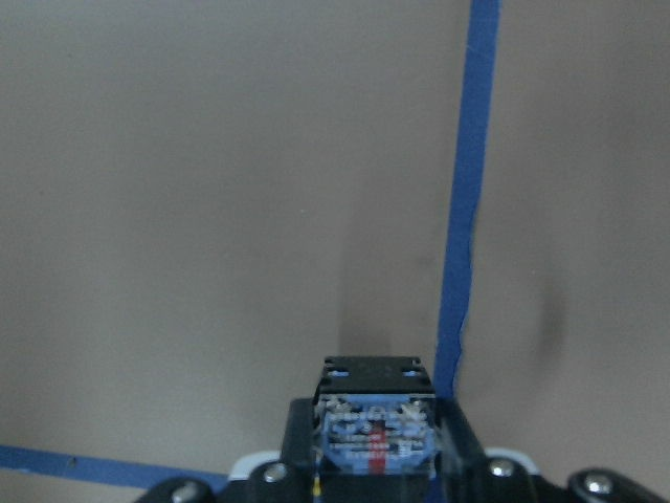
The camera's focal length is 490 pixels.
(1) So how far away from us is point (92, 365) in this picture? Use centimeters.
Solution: about 18.5 cm
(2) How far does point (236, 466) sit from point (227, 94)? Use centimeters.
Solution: about 13.2 cm
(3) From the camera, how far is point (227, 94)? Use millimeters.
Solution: about 173 mm
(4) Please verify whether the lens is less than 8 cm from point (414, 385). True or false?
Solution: false
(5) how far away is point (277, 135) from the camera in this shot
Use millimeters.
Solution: about 172 mm
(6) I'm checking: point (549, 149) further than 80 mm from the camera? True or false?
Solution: true
